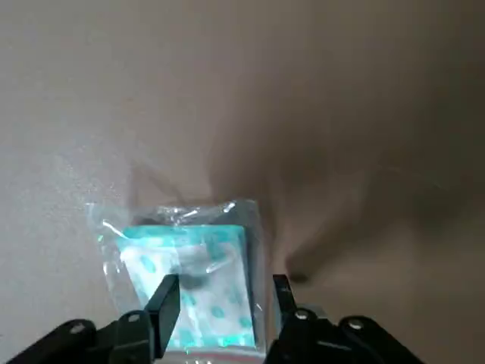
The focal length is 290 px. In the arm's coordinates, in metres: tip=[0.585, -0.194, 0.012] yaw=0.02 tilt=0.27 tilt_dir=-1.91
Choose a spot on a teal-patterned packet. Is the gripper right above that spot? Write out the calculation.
Teal-patterned packet: at (192, 284)
Spot straight below the gripper: (228, 281)
Error right in the picture ≈ -0.019 m
Error up in the picture ≈ -0.001 m
Picture right, in the arm's axes = (cos(yaw), sin(yaw)) = (cos(0.02), sin(0.02)) = (1.000, 0.020)
Picture up, in the arm's axes = (-sin(yaw), cos(yaw)) = (-0.020, 1.000)
Move = error right × picture right + error up × picture up = -0.019 × (1.000, 0.020) + (-0.001) × (-0.020, 1.000) = (-0.019, -0.001) m
New position = tip + move = (0.585, -0.194) + (-0.019, -0.001) = (0.566, -0.195) m
Distance to move = √((-0.019)² + (-0.001)²) = 0.019 m
Lined up (within 0.02 m)? 0.019 < 0.02, so yes
